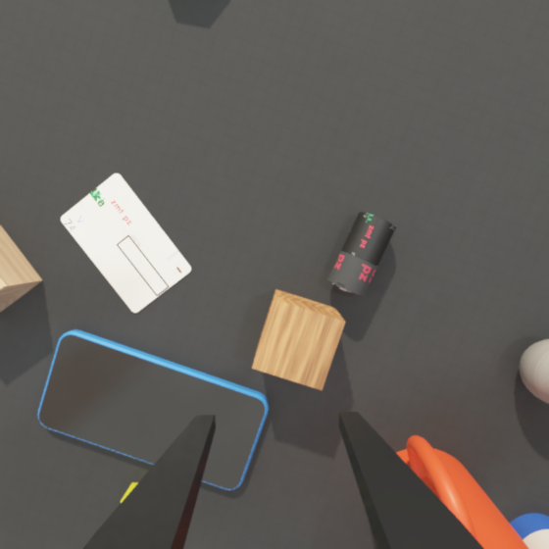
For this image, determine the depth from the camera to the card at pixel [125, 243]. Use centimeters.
25.4

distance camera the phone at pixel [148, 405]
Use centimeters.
25.6

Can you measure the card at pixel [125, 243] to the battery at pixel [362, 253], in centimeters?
16.4

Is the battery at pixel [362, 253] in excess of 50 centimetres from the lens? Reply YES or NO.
NO

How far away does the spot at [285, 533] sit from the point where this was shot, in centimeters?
27.1

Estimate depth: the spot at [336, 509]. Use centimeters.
26.8

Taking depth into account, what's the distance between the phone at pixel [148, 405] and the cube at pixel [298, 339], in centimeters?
12.6

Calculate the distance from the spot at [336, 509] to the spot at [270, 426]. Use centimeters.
8.1

